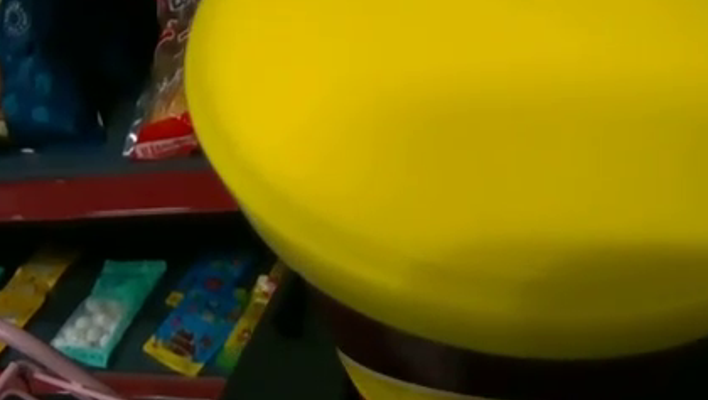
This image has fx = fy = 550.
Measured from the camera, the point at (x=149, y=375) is 0.92 m away.
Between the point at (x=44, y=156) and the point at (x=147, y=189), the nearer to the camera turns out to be the point at (x=147, y=189).
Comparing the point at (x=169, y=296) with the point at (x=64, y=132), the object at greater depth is the point at (x=169, y=296).
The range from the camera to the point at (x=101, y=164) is 0.60 m.
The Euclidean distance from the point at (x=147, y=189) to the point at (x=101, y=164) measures 0.08 m.
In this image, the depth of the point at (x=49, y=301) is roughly 1.12 m.
